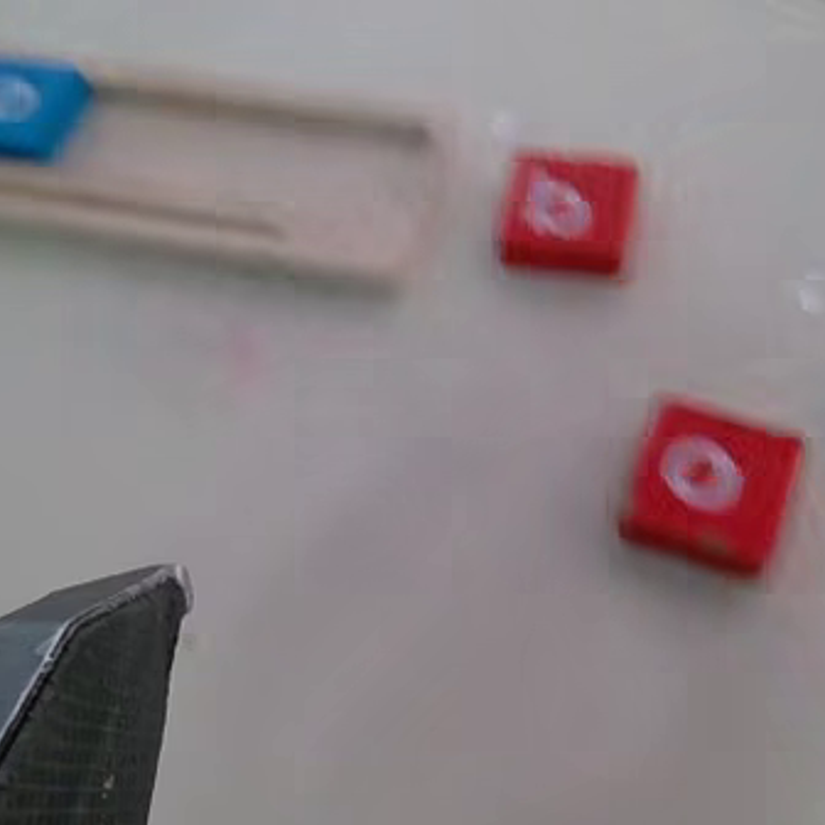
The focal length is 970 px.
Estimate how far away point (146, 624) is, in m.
0.090
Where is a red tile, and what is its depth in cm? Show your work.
Position in the image: (715, 475)
Edge pixels: (637, 464), (783, 508)
Apparent size = sqrt((783 - 637)^2 + (508 - 464)^2) = 152 px
Actual size ≈ 2.9 cm
Depth = focal length * actual size / apparent size = 970 * 2.9 / 152 = 18.5 cm
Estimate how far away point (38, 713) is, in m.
0.067
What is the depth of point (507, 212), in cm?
22.7
